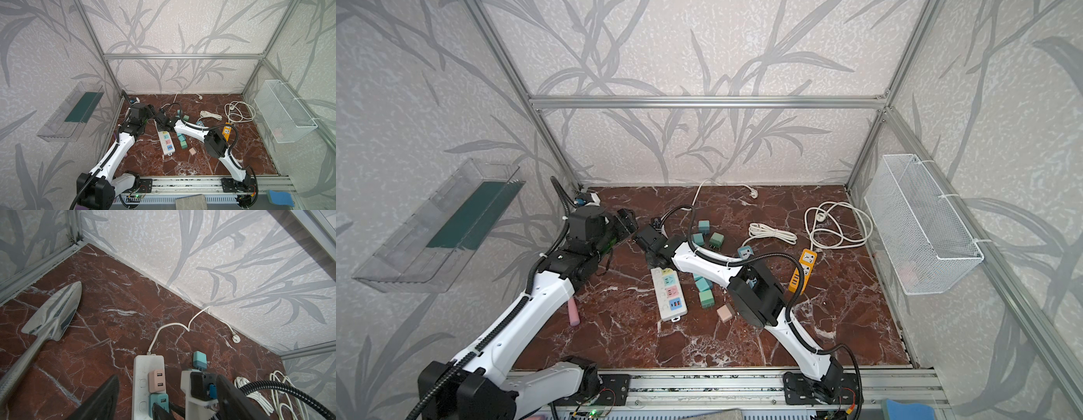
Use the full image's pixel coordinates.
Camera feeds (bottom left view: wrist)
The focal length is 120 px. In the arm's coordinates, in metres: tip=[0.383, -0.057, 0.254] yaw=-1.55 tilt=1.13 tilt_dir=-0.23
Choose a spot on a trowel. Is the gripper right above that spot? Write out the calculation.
Trowel: at (54, 311)
Spot straight below the gripper: (117, 393)
Offset right in the picture ≈ -0.178 m
Offset up in the picture ≈ 0.148 m
Picture right, in the arm's axes = (cos(yaw), sin(yaw)) = (cos(-1.55), sin(-1.55)) = (0.021, -1.000)
Picture up, in the arm's axes = (-sin(yaw), cos(yaw)) = (1.000, 0.021)
Move = offset right × picture right + offset up × picture up = -0.178 × (0.021, -1.000) + 0.148 × (1.000, 0.021) = (0.144, 0.181) m
Goal = tip + move = (0.383, -0.057) + (0.144, 0.181) = (0.527, 0.124) m
Distance to move = √(0.144² + 0.181²) = 0.231 m
Lined up (within 0.02 m)? 0.231 ≥ 0.02, so no
